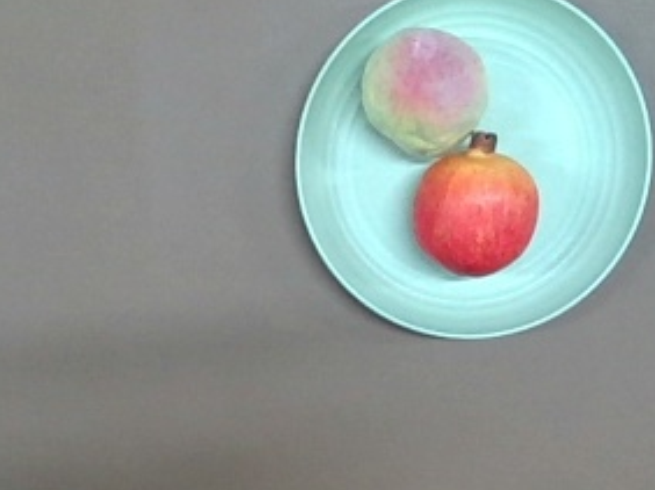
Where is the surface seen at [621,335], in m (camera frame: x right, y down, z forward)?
(0.199, 0.062, 0.608)

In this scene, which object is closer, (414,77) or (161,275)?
(414,77)

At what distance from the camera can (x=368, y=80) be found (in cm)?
55.8

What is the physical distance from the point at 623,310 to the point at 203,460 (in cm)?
30.6

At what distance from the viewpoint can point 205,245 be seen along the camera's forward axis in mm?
610

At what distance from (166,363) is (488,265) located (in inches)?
9.04

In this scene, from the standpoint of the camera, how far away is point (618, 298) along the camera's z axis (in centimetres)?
60.7

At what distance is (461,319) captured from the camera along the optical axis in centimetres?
59.7

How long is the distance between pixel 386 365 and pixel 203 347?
0.126 metres

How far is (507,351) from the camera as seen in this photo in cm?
61.0

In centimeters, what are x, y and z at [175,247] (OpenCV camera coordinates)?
(-10.3, 0.3, 61.0)

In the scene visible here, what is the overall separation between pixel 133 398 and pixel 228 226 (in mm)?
137

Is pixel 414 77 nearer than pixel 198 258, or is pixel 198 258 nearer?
pixel 414 77

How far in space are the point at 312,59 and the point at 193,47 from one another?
7.8cm

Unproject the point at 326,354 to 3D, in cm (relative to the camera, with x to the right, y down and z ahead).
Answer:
(-0.1, 7.5, 61.3)

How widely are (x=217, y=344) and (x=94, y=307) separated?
0.289ft

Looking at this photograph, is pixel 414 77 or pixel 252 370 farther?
pixel 252 370

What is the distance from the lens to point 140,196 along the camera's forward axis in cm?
60.9

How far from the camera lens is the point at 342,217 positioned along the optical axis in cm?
59.8

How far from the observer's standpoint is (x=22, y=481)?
62.1 centimetres

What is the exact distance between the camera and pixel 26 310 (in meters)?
0.614
